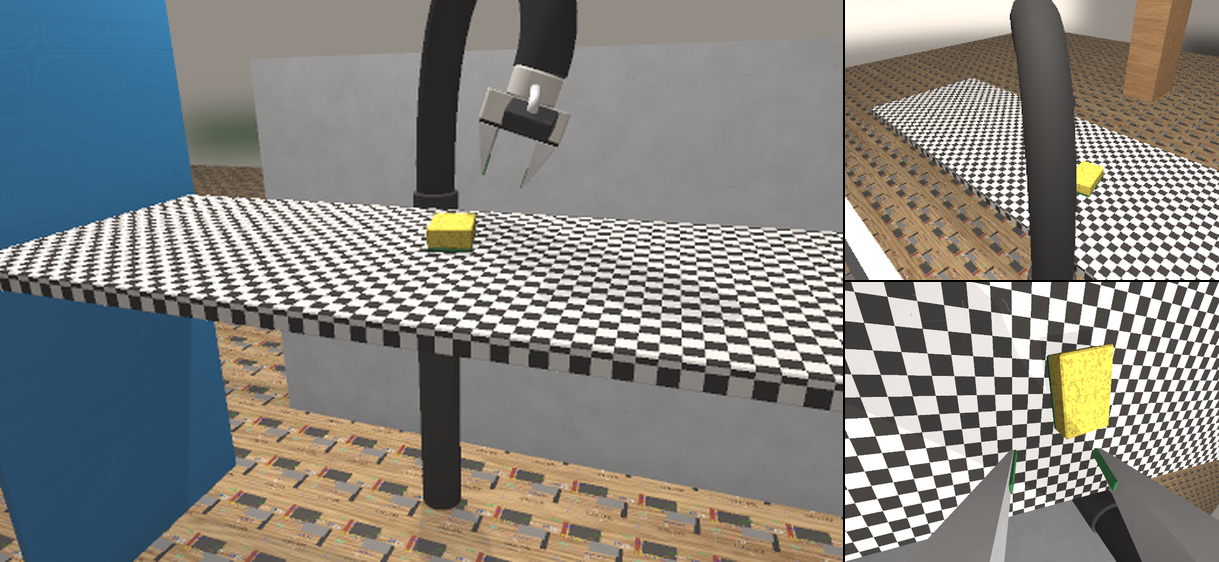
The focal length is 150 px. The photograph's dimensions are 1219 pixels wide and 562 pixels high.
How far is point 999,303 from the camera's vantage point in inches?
5.54

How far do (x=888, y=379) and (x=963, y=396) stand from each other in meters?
0.064

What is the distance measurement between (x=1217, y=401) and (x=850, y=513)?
0.652 meters

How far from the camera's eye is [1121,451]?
28.3 centimetres

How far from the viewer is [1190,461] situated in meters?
0.390

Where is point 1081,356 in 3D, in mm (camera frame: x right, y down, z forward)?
(50, -66, 149)

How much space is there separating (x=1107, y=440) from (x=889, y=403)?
0.299m

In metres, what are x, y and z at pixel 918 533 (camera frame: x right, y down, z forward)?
(-0.159, 0.155, 0.206)

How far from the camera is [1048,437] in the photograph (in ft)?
0.709

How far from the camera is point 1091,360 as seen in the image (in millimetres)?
154

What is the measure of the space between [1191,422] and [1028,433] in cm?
37.1

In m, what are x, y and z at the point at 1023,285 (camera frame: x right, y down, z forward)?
(-0.008, -0.131, 0.141)

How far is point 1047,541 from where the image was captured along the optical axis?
0.484m

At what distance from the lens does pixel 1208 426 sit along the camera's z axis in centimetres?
35.3

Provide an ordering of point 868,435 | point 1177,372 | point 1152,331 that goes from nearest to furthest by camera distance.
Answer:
point 868,435 < point 1152,331 < point 1177,372

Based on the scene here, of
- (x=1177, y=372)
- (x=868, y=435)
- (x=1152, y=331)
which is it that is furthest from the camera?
(x=1177, y=372)

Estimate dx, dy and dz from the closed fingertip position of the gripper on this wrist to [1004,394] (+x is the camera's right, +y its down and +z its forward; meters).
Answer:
(-0.049, -0.055, 0.064)

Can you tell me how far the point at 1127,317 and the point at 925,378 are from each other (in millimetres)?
247

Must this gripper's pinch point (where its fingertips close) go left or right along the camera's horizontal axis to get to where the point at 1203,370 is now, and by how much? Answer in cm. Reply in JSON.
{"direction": "right", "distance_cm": 29.8}

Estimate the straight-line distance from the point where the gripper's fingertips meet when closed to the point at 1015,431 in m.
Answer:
0.095

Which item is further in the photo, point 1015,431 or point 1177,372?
point 1177,372

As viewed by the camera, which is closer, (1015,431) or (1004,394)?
(1004,394)

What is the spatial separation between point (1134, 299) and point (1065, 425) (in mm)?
177

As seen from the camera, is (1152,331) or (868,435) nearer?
(868,435)

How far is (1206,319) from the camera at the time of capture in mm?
229

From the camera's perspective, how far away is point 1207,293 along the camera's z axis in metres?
0.211
